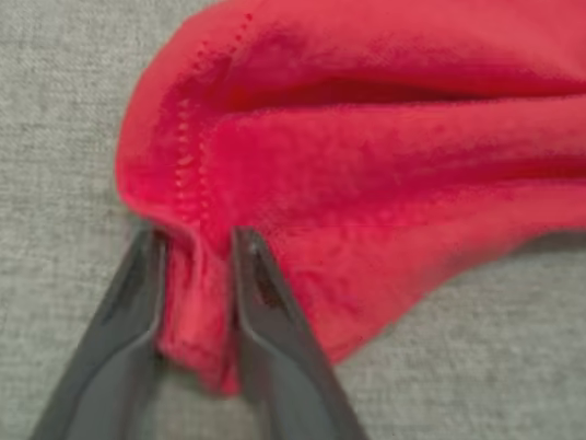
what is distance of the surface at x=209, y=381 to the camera 3.3 inches.
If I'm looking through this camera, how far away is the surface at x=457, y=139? 4.0 inches.
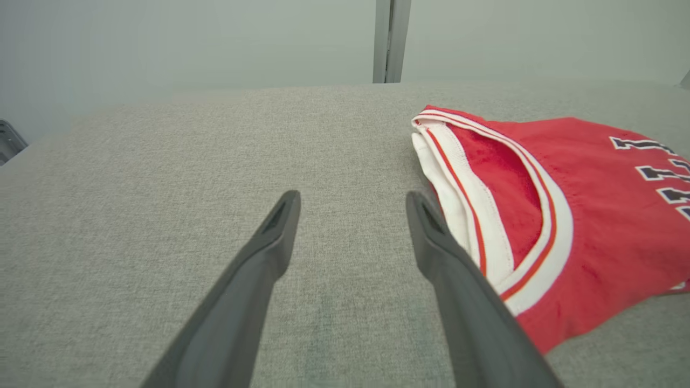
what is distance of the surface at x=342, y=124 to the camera 11.1 inches.
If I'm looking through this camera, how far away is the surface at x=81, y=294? 5.8 inches.
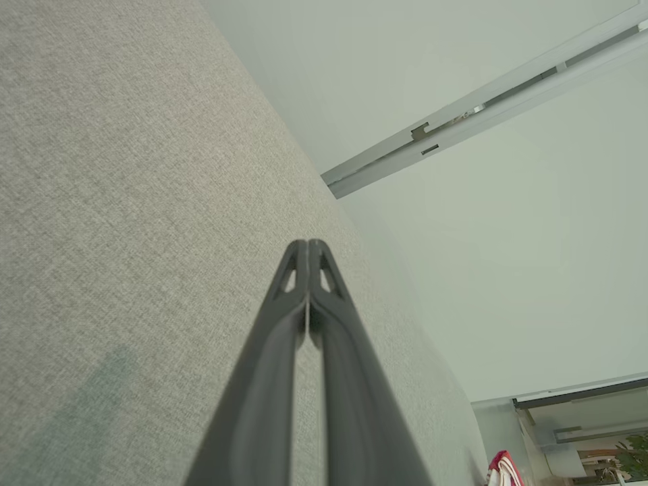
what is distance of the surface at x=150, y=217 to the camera 6.9 inches.
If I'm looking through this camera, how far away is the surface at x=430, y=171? 28.2 inches.
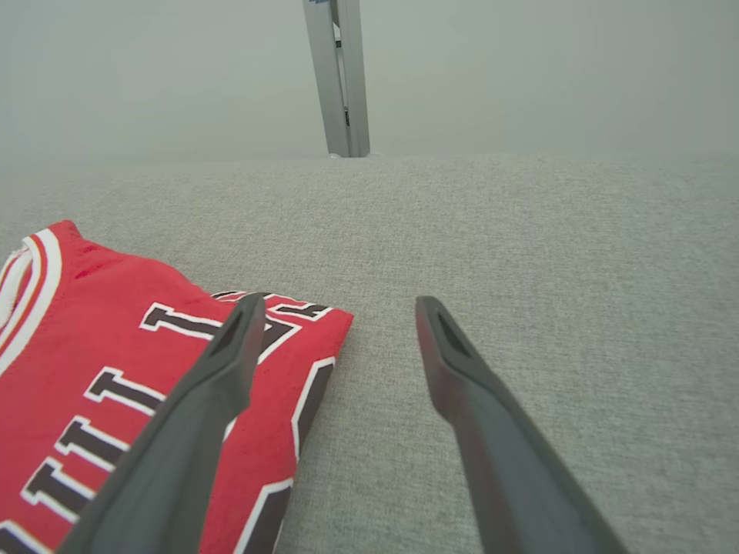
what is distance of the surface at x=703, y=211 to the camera 10.0 inches.
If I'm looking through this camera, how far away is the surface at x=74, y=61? 23.9 inches.
